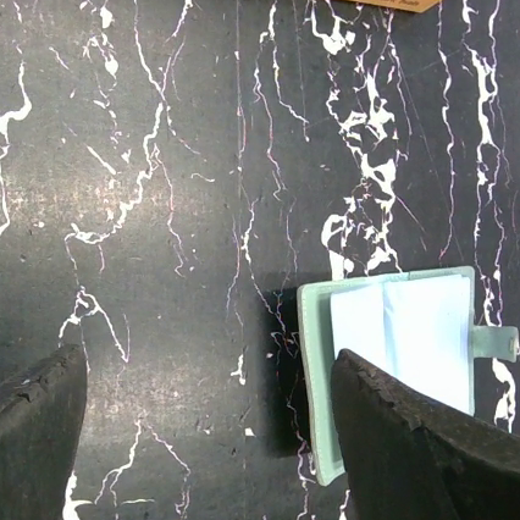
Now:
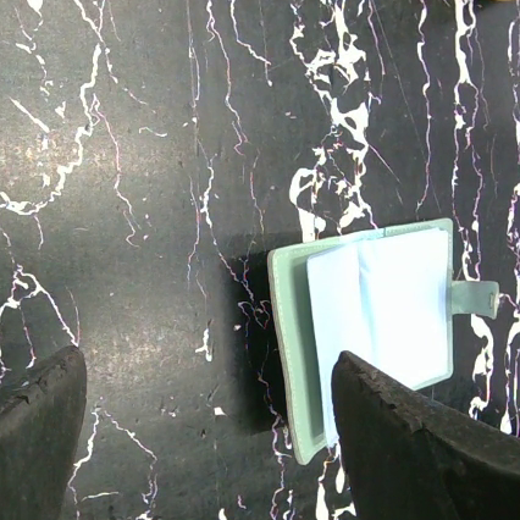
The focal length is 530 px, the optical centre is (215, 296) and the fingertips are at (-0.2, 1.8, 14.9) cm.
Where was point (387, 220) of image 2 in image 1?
[411, 265]
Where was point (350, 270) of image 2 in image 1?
[375, 308]
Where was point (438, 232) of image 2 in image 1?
[460, 278]
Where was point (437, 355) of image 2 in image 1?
[459, 397]
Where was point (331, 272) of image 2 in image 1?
[355, 308]
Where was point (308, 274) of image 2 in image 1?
[331, 306]
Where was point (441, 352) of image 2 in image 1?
[462, 393]
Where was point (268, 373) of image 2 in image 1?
[295, 400]
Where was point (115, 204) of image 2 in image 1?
[167, 238]
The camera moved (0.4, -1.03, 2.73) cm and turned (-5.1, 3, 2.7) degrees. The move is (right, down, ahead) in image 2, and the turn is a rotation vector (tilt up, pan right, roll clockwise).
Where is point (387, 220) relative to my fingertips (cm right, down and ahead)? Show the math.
Match in image 1: (411, 265)
Lens distortion: small
With the camera's turn undone = (411, 265) rotated by (5.1, -3, -2.7) degrees = (379, 210)
Disparity in y = 210 - 220 = -10 px
Pixels from centre = 210 - 296 = -86 px
Depth = (focal length * move down - pixels from centre * move ahead) / disparity = (530 * (-1.03) - (-86) * 2.73) / (-10) = (-545.9 - (-234.78)) / (-10) = -311.12 / (-10) = 31.1 cm
Right of the camera = (x - centre x) * depth / focal length = (387 - 215) * 31.1 / 530 = 10.1 cm
Down from the camera = (y - centre y) * depth / focal length = (220 - 296) * 31.1 / 530 = -4.5 cm
From the fingertips = (right, down, depth) - fingertips = (10.1, -4.5, 31.1) - (-0.2, 1.8, 14.9) = (10.3, -6.3, 16.2) cm
Between the fingers? no
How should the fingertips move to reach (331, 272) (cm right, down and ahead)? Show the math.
Match in image 1: (355, 308)
Lens distortion: small
With the camera's turn undone = (355, 308) rotated by (5.1, -3, -2.7) degrees = (325, 255)
Disparity in y = 255 - 272 = -17 px
Pixels from centre = 255 - 296 = -41 px
Depth = (focal length * move down - pixels from centre * move ahead) / disparity = (530 * (-1.03) - (-41) * 2.73) / (-17) = (-545.9 - (-111.93)) / (-17) = -433.97 / (-17) = 25.5 cm
Right of the camera = (x - centre x) * depth / focal length = (331 - 215) * 25.5 / 530 = 5.6 cm
Down from the camera = (y - centre y) * depth / focal length = (272 - 296) * 25.5 / 530 = -1.2 cm
From the fingertips = (right, down, depth) - fingertips = (5.6, -1.2, 25.5) - (-0.2, 1.8, 14.9) = (5.8, -3.0, 10.6) cm
Between the fingers? no
